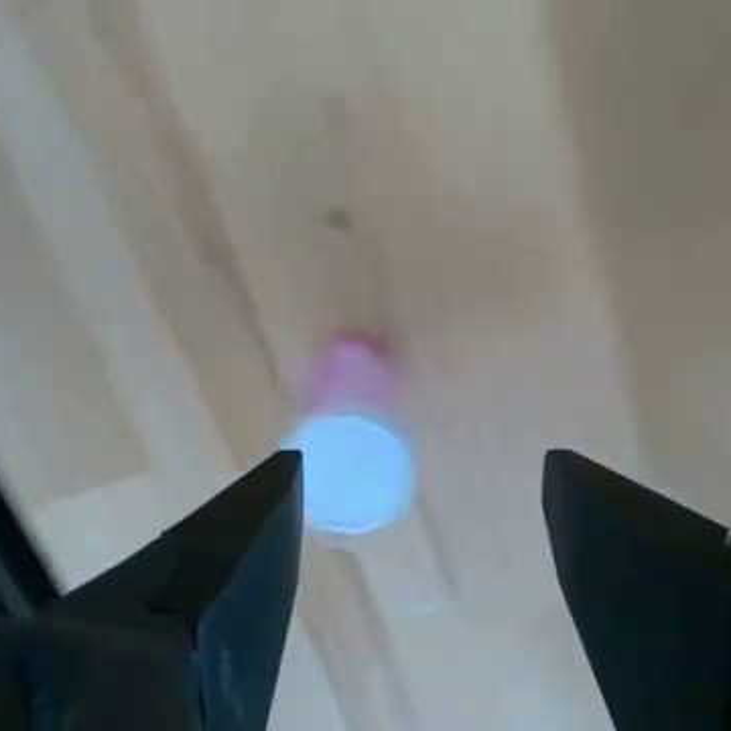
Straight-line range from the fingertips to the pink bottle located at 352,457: 3 centimetres.
